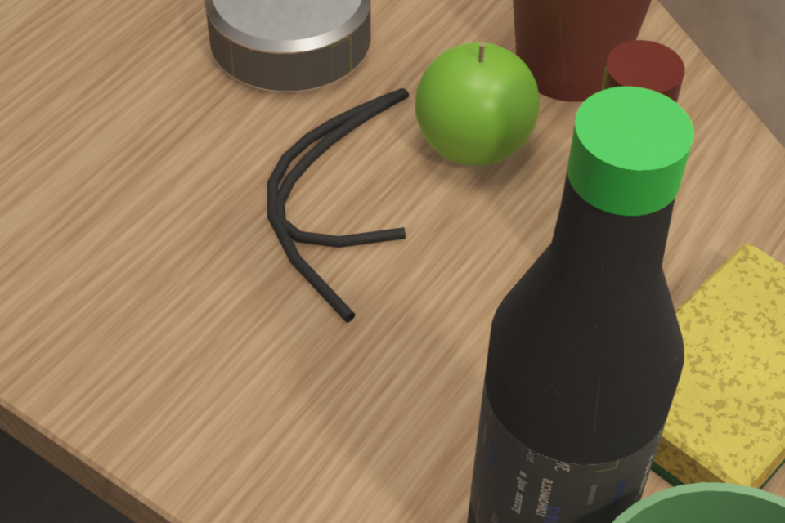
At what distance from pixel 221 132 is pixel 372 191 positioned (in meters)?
0.085

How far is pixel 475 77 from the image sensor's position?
603 mm

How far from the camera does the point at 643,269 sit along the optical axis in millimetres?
356

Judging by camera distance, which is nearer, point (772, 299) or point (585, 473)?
point (585, 473)

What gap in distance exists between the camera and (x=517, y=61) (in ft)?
2.021

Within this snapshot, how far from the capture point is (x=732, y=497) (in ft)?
1.367

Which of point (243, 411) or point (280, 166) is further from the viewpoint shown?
point (280, 166)

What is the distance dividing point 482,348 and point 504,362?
0.583ft

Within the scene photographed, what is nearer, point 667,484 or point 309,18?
point 667,484

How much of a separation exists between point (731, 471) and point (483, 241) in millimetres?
166

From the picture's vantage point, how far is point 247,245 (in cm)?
60.7

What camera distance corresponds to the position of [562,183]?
635 mm

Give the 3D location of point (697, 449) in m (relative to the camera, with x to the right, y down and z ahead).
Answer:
(0.118, 0.073, 0.508)

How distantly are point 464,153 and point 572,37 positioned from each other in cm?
7.9

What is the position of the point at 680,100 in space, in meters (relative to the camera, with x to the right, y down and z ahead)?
(0.148, -0.083, 0.673)

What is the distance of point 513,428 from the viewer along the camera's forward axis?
40.7cm

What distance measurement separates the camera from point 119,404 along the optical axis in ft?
1.809

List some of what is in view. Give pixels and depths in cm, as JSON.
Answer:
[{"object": "sponge", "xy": [729, 378], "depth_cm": 52.9}]
